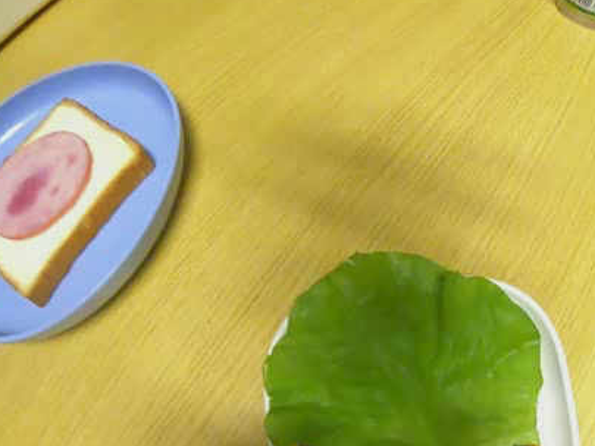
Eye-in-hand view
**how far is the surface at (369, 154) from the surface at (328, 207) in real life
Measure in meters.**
0.045

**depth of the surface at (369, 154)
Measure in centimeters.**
27.7

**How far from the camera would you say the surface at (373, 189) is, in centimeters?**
26.4

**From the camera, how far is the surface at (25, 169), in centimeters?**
26.4

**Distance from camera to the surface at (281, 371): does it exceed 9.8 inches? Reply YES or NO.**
NO.

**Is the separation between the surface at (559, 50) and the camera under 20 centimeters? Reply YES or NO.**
NO.

